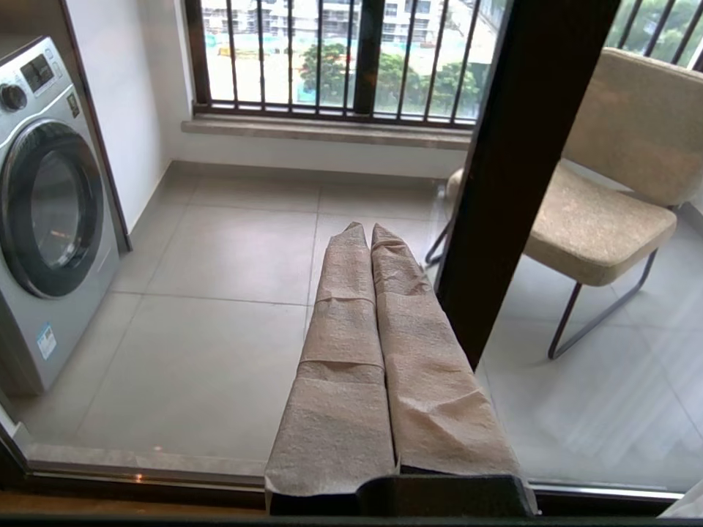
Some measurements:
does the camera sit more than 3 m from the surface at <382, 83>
No.

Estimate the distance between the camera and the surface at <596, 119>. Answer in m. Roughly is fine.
1.8 m.

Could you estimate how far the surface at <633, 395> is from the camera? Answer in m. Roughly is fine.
1.5 m.

